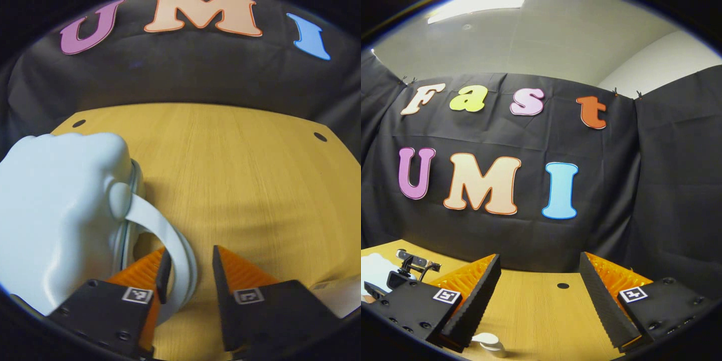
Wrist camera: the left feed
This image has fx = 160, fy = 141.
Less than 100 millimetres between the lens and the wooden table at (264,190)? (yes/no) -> no
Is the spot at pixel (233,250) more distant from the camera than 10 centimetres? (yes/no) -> yes
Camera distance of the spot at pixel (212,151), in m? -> about 0.329 metres
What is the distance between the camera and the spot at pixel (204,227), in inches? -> about 8.7 inches
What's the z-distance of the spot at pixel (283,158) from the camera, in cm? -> about 30.9 centimetres
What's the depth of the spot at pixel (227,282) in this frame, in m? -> about 0.081 metres
